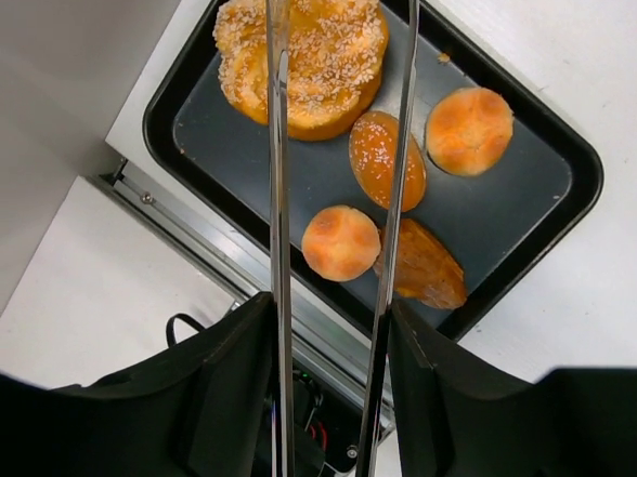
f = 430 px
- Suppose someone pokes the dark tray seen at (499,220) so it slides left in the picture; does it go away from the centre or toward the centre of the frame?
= toward the centre
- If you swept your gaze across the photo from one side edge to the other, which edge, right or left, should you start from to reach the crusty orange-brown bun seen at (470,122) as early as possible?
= right
